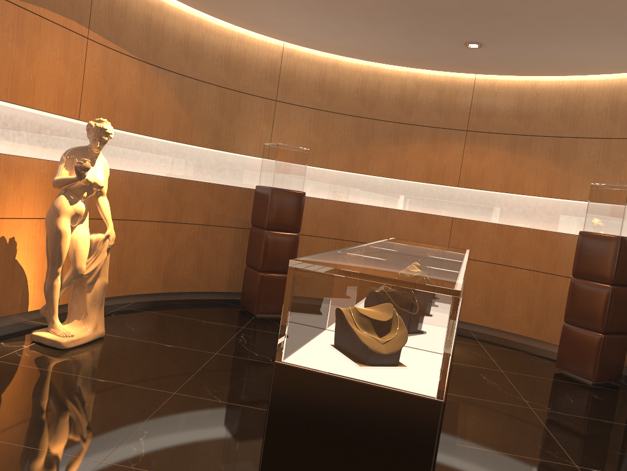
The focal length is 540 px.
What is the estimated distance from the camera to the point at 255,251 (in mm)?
6316

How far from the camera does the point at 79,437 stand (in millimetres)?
2930

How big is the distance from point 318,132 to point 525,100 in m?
2.65

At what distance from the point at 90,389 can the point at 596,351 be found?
463 cm

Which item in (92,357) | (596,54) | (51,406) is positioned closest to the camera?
(51,406)

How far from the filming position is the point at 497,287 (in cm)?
701

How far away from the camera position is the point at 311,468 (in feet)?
6.34

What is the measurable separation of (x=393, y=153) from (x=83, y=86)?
396 cm

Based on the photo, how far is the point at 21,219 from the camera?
180 inches

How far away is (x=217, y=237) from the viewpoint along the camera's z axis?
6.74 metres

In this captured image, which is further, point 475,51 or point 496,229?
point 496,229

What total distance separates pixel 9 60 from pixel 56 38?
55 cm

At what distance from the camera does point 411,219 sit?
7.36 metres

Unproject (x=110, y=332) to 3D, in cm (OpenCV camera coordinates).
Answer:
(-182, 87, 487)

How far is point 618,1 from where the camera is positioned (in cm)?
428

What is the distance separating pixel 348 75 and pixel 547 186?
2.89 m

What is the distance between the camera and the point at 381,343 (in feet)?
6.09

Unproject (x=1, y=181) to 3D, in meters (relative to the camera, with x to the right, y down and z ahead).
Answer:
(-2.48, -0.43, 4.32)

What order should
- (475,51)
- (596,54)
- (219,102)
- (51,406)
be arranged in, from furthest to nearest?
1. (219,102)
2. (475,51)
3. (596,54)
4. (51,406)

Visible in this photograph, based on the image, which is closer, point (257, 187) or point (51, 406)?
point (51, 406)

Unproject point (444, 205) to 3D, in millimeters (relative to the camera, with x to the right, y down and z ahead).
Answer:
(1757, -405, 7264)

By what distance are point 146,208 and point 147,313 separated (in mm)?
1159

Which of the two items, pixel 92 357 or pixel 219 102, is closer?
pixel 92 357
